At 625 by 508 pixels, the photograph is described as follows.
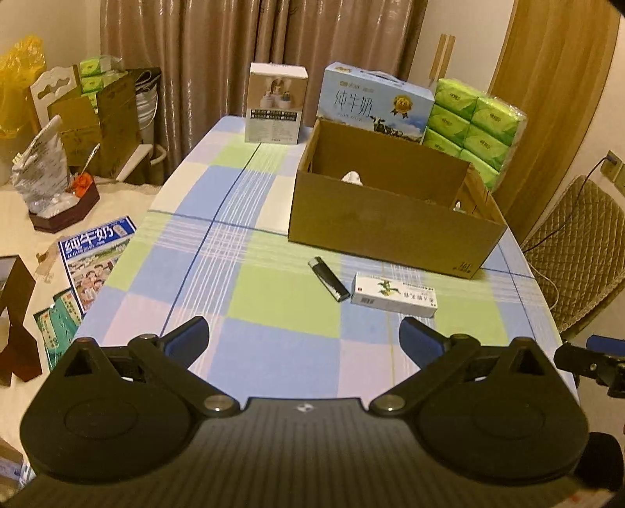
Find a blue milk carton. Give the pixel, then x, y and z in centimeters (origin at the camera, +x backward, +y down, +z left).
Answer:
(373, 104), at (-62.7, -34.8, -16.5)

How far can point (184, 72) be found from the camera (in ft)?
4.325

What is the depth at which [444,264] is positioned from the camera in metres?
0.449

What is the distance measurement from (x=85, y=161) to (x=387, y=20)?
1.565 meters

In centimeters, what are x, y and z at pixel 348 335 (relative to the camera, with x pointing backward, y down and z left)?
(-36.3, 11.2, -5.6)

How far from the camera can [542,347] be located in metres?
0.370

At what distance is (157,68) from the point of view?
48.67 inches

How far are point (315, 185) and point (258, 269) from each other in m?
0.144

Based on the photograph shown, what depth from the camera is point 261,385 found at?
0.978 feet

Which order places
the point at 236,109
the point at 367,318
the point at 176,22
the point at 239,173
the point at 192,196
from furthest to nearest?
the point at 236,109, the point at 176,22, the point at 239,173, the point at 192,196, the point at 367,318

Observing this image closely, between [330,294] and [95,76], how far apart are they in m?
1.413

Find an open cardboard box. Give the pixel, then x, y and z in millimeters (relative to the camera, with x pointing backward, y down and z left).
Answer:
(391, 223), at (-408, -37, -124)

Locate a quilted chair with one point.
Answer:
[578, 250]

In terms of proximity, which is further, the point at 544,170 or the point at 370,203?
the point at 544,170

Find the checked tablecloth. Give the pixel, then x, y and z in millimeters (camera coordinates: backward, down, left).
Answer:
(250, 297), at (-383, 65, 73)

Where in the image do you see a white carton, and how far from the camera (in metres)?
(277,104), 0.614 metres

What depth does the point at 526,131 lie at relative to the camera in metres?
0.688

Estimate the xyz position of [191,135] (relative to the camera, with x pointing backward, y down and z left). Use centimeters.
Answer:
(-160.0, -70.0, 69.4)

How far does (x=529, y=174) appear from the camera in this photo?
80.1cm

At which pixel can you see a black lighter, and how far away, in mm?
(329, 278), 417 mm

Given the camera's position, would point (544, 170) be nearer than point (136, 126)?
Yes

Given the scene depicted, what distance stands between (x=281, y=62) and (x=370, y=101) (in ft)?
3.205

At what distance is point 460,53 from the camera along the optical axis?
0.765m
